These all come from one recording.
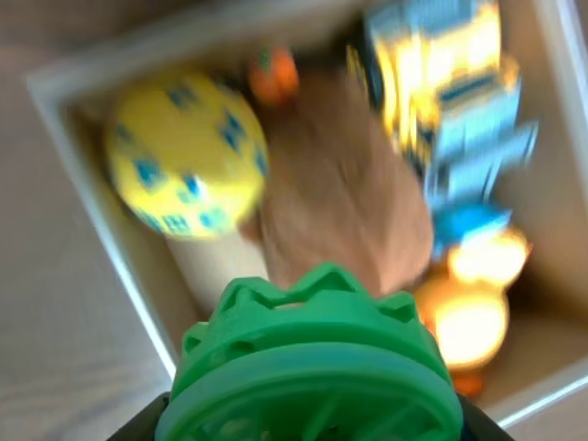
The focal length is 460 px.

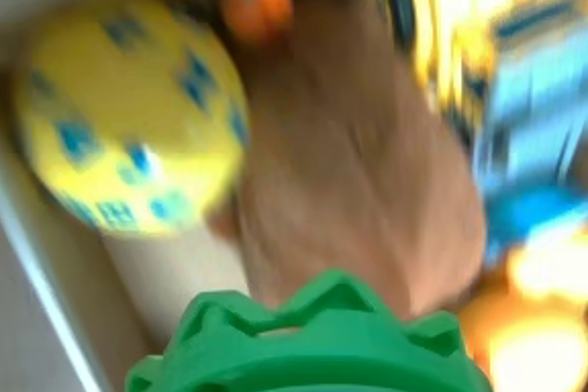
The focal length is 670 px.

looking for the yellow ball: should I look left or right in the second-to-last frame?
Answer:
left
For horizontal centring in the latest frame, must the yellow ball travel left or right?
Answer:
right
